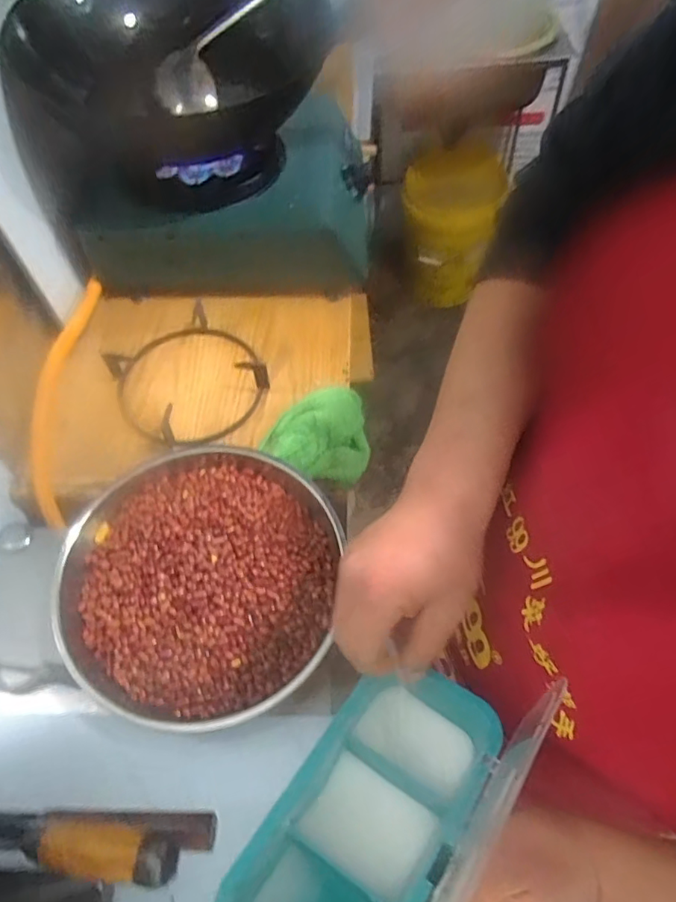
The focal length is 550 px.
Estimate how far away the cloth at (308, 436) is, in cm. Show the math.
Opposite edges: (260, 445), (369, 445)
Physical size ≈ 13.0 cm
Size in the image = 369 − 260 = 109 px
Distance from the camera = focal length × physical size / size in the image = 550 × 13.0 / 109 = 65.6 cm
